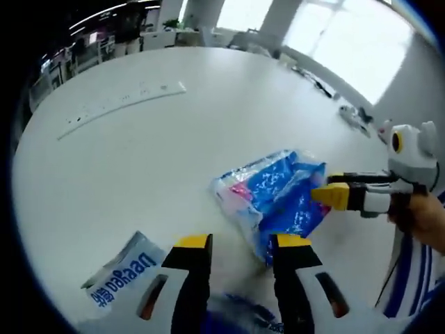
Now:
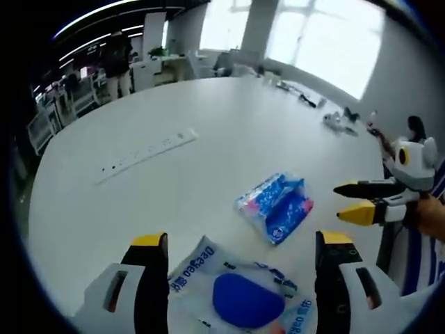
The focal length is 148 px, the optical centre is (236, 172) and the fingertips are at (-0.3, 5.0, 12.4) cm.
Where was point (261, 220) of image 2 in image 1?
[253, 221]
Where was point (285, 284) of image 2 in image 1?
[271, 328]
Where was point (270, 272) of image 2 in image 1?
[250, 310]
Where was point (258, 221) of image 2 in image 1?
[247, 221]
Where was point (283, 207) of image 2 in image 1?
[292, 202]
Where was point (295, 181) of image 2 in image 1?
[312, 165]
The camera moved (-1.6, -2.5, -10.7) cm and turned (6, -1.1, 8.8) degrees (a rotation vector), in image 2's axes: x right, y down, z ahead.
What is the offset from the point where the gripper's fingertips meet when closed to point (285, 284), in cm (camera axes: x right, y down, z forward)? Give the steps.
Same point in image 1: (271, 328)
Lens distortion: too large to triangulate
Estimated depth ≈ 16.8 cm
Right of the camera ≈ 7.4 cm
Down from the camera ≈ 17.0 cm
Offset = (right, down, depth) − fingertips = (7.4, 17.0, 16.8) − (-0.3, 5.0, 12.4) = (7.7, 12.0, 4.4) cm
Between the fingers? no
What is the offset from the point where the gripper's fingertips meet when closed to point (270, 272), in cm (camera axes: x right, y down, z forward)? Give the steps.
Same point in image 1: (250, 310)
Lens distortion: too large to triangulate
Estimated depth ≈ 18.5 cm
Right of the camera ≈ 5.1 cm
Down from the camera ≈ 15.4 cm
Offset = (right, down, depth) − fingertips = (5.1, 15.4, 18.5) − (-0.3, 5.0, 12.4) = (5.4, 10.4, 6.1) cm
Between the fingers? no
